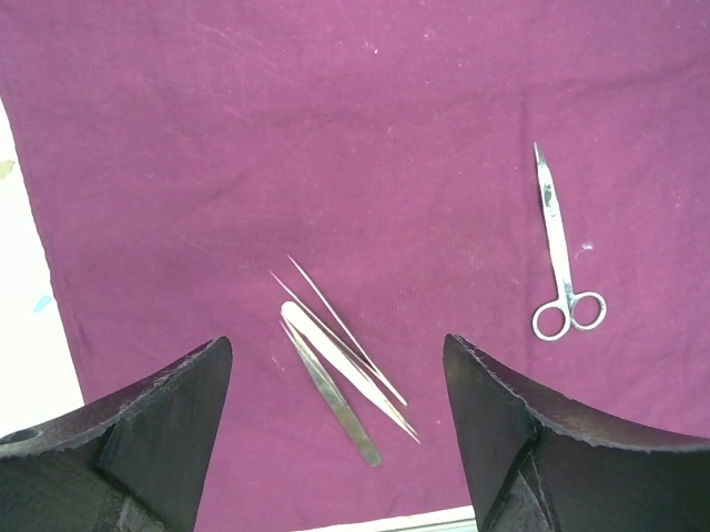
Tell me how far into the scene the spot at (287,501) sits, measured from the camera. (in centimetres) 31.0 cm
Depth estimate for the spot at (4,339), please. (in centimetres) 27.2 cm
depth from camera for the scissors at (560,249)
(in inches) 11.5 in
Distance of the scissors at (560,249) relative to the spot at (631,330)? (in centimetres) 8.4 cm
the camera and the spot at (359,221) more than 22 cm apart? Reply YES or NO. YES
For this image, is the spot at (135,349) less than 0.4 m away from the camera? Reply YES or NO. YES
